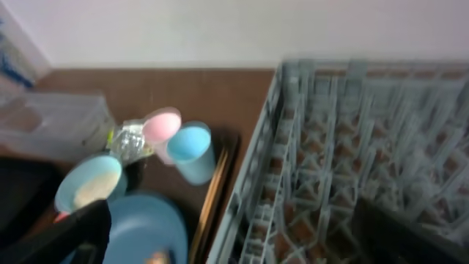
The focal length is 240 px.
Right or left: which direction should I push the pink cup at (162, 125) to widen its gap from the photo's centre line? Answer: left
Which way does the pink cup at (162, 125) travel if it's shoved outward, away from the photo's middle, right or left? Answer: left
